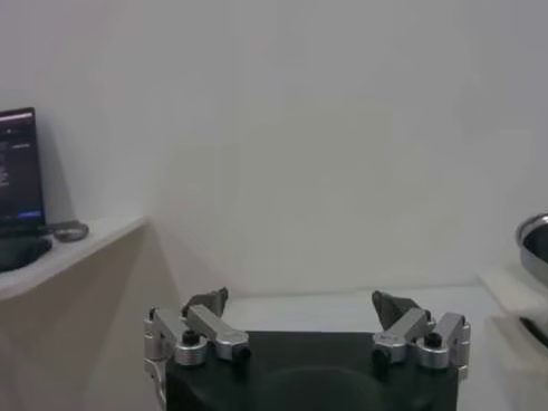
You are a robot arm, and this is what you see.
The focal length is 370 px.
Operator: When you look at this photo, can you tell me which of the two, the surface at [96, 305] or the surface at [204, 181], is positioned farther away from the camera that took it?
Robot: surface at [96, 305]
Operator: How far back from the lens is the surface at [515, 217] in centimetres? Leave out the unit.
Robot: 66.9
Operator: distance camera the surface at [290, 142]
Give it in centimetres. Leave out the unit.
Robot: 72.2
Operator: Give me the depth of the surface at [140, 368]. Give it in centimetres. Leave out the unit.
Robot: 91.7
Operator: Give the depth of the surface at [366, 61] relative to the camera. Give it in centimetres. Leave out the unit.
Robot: 66.6
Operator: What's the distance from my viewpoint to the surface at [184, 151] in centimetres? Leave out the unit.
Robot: 76.9
